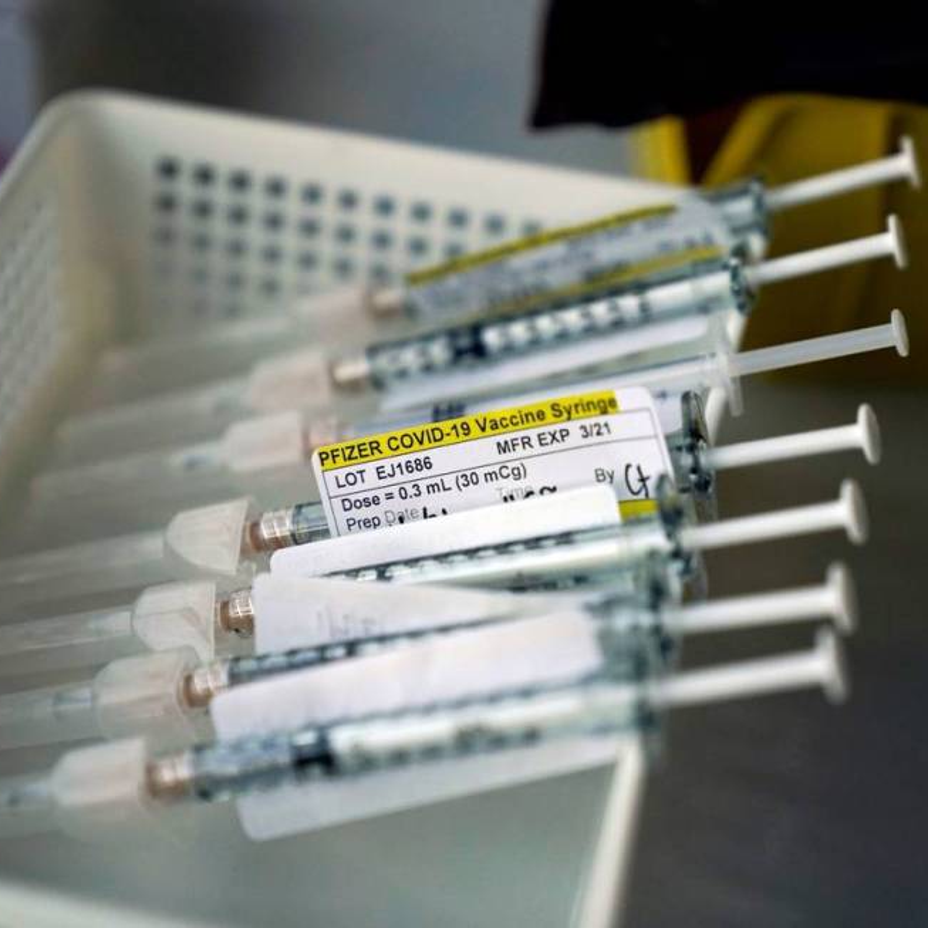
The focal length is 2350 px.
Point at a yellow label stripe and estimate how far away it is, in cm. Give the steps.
Position in the image: (465, 429)
Edge pixels: (317, 458), (618, 401)
Apparent size = sqrt((618 - 317)**2 + (458 - 401)**2) = 306 px
Physical size ~ 5.0 cm
Depth = focal length * physical size / apparent size = 2350 * 5.0 / 306 = 38.4 cm
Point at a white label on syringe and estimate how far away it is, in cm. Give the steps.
Position in the image: (496, 461)
Edge pixels: (320, 486), (664, 435)
Apparent size = sqrt((664 - 320)**2 + (486 - 435)**2) = 348 px
Physical size ~ 5.7 cm
Depth = focal length * physical size / apparent size = 2350 * 5.7 / 348 = 38.5 cm
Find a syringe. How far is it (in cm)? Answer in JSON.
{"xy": [321, 752], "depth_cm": 35.3}
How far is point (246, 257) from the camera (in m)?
0.507
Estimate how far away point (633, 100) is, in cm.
50.1
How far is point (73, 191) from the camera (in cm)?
50.1
